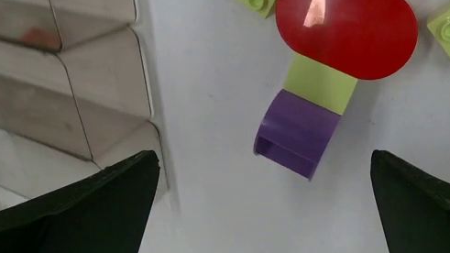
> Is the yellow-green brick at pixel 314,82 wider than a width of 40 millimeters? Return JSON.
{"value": false}
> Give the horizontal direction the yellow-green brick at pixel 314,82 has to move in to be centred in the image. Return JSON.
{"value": "left"}
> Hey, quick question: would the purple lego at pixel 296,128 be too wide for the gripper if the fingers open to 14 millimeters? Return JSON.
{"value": true}
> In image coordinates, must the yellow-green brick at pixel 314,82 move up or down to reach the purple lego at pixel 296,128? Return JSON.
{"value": "down"}
